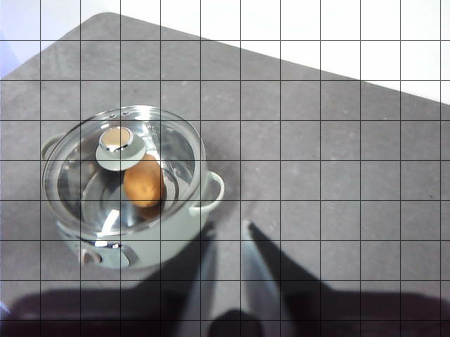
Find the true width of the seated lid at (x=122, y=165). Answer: 23.6cm
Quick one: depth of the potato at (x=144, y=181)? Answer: 49.7cm
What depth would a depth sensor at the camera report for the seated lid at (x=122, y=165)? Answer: 43.9cm
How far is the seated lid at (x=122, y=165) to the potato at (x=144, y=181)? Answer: 6.5cm
